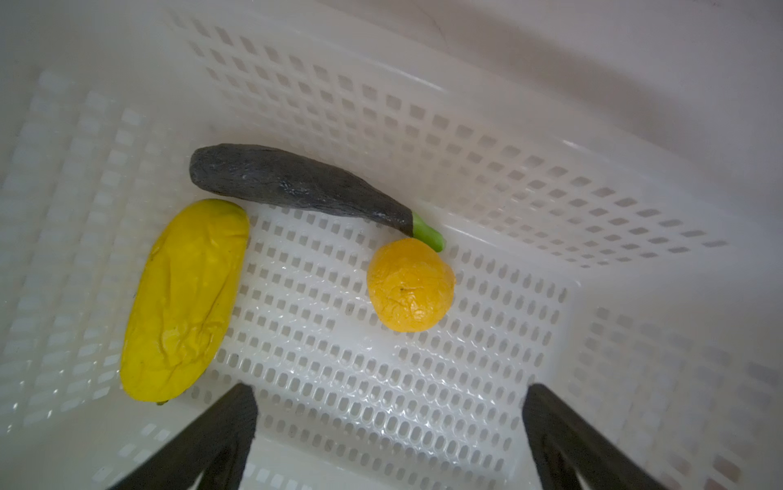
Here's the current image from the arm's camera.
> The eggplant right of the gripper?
No.
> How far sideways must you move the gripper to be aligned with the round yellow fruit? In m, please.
Right 0.012 meters.
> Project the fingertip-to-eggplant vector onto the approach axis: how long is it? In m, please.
0.102 meters.
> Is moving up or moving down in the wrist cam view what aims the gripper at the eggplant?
Up.
